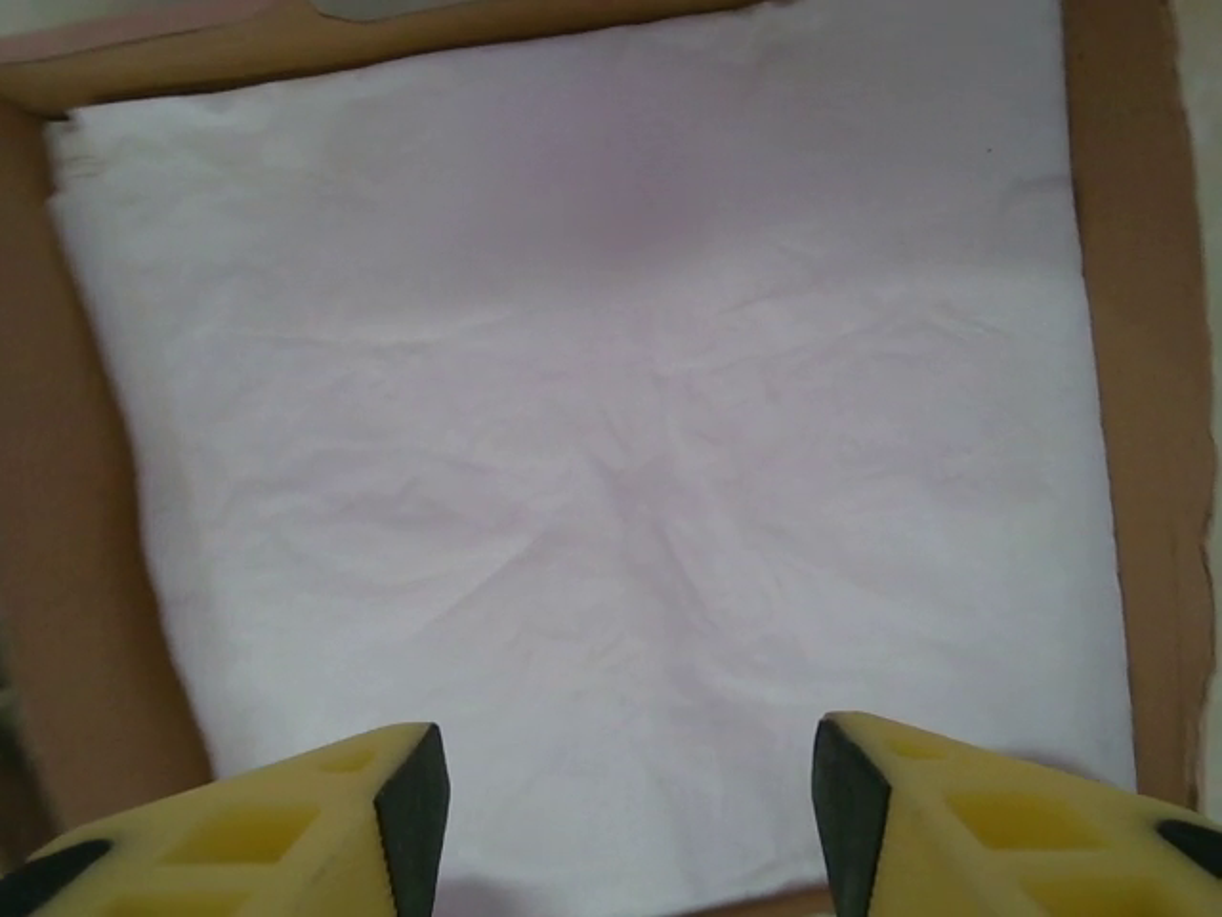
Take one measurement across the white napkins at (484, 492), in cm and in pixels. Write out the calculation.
Actual size ≈ 20.7 cm
Opposite edges: (145, 541), (1096, 406)
Apparent size = √((1096 - 145)² + (541 - 406)²) = 961 px
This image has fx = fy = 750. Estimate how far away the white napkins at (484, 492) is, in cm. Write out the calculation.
Depth = focal length · actual size / apparent size = 750 · 20.7 / 961 = 16.2 cm
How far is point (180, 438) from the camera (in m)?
0.159
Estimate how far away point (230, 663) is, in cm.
16.4
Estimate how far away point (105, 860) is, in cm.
6.1
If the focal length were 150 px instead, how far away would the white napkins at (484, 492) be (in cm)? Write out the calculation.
Depth = focal length · actual size / apparent size = 150 · 20.7 / 961 = 3.2 cm
